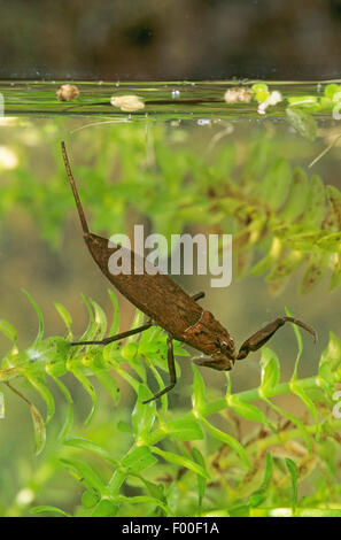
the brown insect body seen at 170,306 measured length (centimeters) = 2.6
